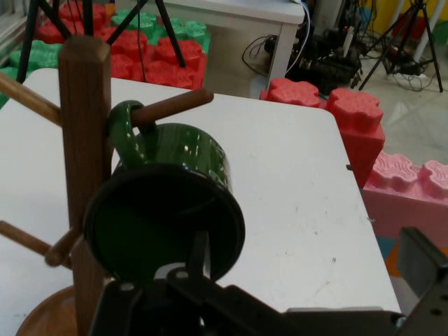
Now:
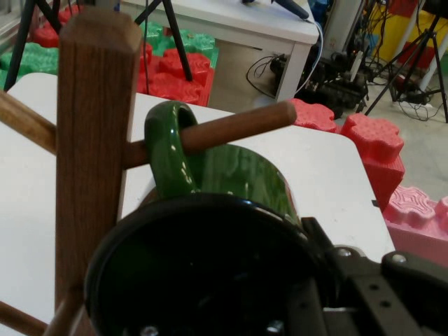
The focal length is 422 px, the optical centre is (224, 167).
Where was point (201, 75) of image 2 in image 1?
[193, 60]
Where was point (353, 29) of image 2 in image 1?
[344, 5]
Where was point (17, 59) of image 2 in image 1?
[26, 55]
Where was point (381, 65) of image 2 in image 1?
[375, 38]
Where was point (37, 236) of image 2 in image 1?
[58, 207]
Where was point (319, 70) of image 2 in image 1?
[312, 48]
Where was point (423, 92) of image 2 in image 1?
[416, 63]
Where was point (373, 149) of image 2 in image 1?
[354, 120]
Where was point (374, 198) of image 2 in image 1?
[348, 163]
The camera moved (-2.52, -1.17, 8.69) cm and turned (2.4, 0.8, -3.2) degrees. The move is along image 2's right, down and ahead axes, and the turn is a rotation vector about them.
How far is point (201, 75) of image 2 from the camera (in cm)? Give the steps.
Same point in image 1: (193, 60)
Lens distortion: small
With the camera's turn undone = (193, 60) rotated by (-2.4, -0.8, 3.2) degrees = (193, 77)
Parallax in x = 193 - 201 = -8 px, too small to triangulate
Depth by eye ≈ 104.9 cm
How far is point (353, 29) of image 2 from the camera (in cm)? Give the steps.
Same point in image 1: (344, 5)
Lens distortion: small
With the camera's turn undone = (344, 5) rotated by (-2.4, -0.8, 3.2) degrees = (344, 32)
Parallax in x = 344 - 353 = -9 px, too small to triangulate
Depth by eye ≈ 208.0 cm
